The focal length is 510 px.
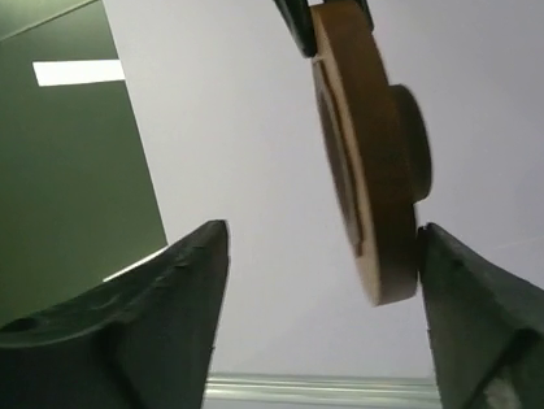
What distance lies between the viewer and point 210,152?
80.1 cm

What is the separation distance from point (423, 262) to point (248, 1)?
631 millimetres

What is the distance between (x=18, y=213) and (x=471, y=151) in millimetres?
1329

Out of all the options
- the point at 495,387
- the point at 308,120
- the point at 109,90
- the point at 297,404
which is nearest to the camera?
the point at 495,387

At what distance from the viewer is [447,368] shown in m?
0.117

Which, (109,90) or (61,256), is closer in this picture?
(109,90)

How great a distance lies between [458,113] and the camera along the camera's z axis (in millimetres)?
614

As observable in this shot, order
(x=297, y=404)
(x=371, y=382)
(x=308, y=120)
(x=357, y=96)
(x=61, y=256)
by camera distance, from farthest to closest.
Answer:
(x=61, y=256), (x=297, y=404), (x=371, y=382), (x=308, y=120), (x=357, y=96)

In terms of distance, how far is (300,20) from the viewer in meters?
0.155

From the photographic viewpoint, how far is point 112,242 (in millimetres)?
1401

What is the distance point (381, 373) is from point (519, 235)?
307mm

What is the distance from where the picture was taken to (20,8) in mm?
1308

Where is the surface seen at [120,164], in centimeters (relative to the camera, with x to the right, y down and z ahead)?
(-37.7, -10.3, 131.2)

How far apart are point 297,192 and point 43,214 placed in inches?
39.08

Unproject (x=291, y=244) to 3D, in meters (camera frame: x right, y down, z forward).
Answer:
(0.031, 0.061, 0.784)

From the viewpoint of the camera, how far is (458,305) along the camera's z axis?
4.12 inches

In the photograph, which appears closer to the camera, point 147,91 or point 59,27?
point 147,91

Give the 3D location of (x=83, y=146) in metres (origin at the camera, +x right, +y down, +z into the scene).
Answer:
(-0.478, -0.152, 1.345)

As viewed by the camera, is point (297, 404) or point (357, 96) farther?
point (297, 404)

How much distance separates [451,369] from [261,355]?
0.798m

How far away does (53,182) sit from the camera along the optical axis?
4.686 ft

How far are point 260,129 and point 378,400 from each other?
0.440 meters

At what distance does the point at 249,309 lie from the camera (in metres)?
0.860
